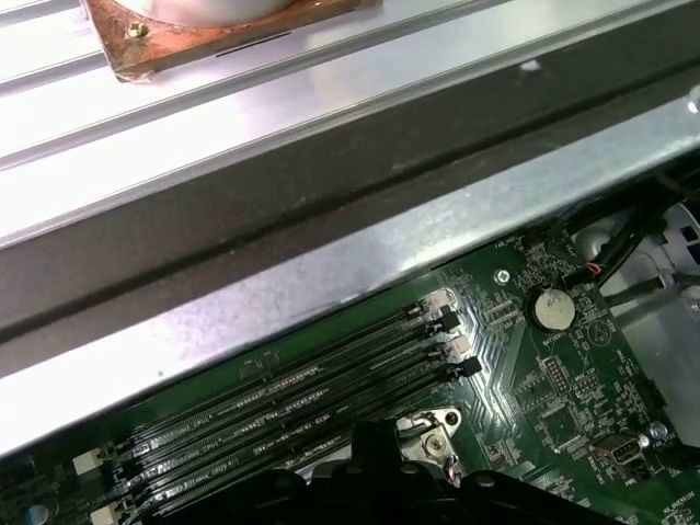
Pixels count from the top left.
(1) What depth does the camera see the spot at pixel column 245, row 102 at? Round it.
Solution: Approximately 9 in.
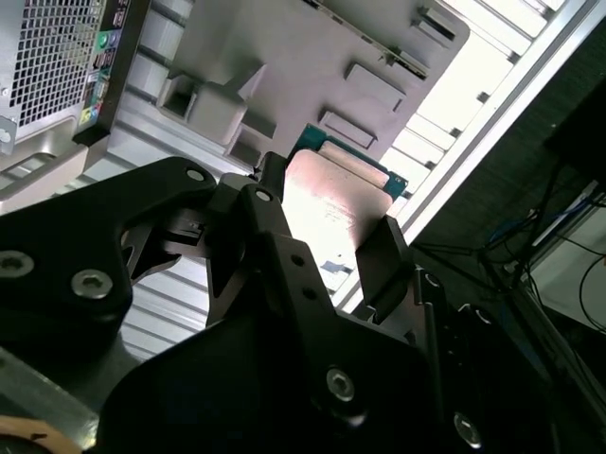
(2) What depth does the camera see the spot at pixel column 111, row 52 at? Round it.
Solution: Approximately 13 in.
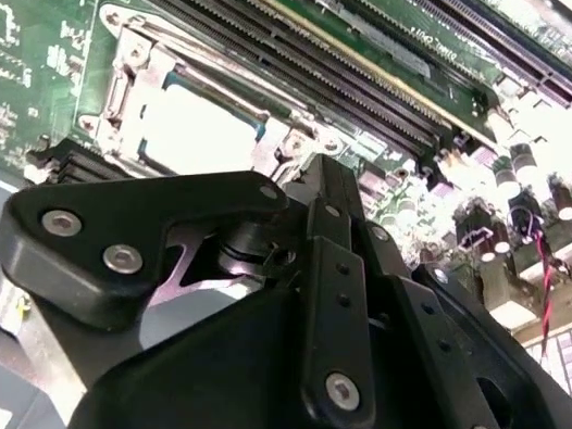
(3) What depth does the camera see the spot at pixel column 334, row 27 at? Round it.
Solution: Approximately 5 in.
